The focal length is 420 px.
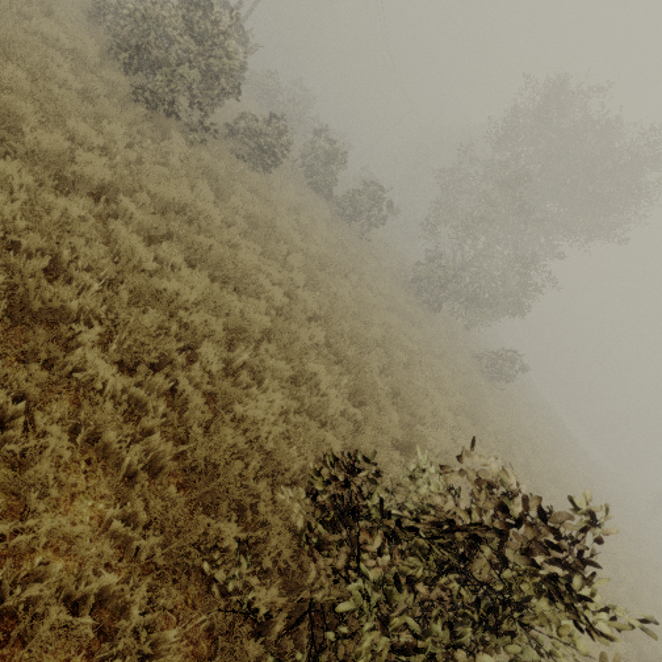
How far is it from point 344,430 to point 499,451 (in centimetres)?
885

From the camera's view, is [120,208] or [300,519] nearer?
[300,519]

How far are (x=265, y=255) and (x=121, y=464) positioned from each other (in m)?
7.29

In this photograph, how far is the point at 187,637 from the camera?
3.30m

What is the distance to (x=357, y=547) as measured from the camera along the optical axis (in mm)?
3374

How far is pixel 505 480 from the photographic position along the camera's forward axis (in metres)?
2.98

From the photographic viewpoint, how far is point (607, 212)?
2184 centimetres

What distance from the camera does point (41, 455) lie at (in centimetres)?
323

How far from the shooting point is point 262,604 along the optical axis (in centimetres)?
358

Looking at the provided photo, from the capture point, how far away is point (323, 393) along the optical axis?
7.93 metres

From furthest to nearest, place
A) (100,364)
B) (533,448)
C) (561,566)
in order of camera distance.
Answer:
(533,448) > (100,364) > (561,566)

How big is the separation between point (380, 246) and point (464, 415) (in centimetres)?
1570

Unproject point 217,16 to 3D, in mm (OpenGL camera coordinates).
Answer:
(-2852, 7819, -11044)

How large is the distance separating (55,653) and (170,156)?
9.42 m

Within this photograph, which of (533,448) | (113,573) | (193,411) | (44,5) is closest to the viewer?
(113,573)

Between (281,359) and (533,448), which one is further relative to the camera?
(533,448)

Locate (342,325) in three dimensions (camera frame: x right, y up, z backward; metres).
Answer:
(0.27, 0.11, -10.46)

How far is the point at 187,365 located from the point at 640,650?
1347 cm

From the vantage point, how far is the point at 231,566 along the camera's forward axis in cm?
371

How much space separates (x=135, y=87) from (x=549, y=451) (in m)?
22.8

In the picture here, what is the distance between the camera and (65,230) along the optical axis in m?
5.25

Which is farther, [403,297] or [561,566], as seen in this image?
[403,297]

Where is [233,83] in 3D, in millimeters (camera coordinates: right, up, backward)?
(-2748, 6878, -12232)
